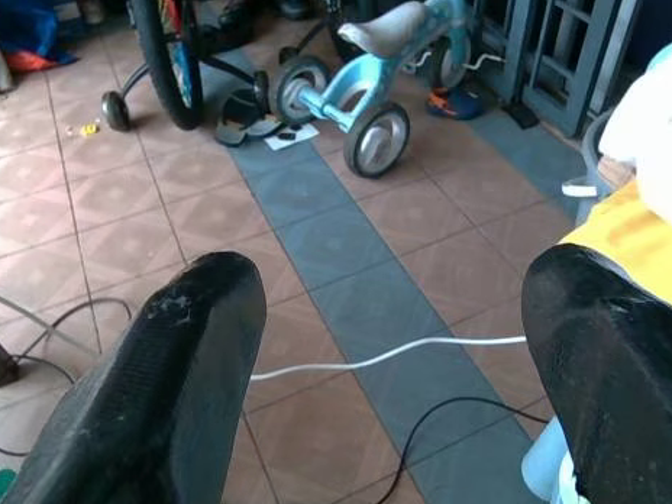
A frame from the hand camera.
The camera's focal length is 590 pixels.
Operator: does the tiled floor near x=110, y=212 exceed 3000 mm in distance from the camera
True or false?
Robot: false
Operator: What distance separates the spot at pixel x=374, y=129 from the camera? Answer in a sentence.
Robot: Relative to the camera, the spot at pixel x=374, y=129 sits at a depth of 1183 mm.
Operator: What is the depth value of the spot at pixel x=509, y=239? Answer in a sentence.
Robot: The scene depth at the spot at pixel x=509, y=239 is 1117 mm.
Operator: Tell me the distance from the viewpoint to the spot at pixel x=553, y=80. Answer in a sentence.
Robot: From the look of it, the spot at pixel x=553, y=80 is 1315 mm from the camera.
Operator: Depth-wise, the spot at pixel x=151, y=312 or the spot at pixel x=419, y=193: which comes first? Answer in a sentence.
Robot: Between the spot at pixel x=151, y=312 and the spot at pixel x=419, y=193, the lens is nearest to the spot at pixel x=151, y=312.
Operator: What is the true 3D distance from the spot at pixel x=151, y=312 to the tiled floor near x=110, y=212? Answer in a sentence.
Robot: A string stretched from the spot at pixel x=151, y=312 to the tiled floor near x=110, y=212 would measure 1247 mm.
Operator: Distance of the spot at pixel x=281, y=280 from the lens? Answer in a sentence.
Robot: Looking through the camera, the spot at pixel x=281, y=280 is about 1089 mm away.
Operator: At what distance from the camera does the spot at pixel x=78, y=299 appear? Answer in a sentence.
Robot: From the viewpoint of this photo, the spot at pixel x=78, y=299 is 1089 mm away.
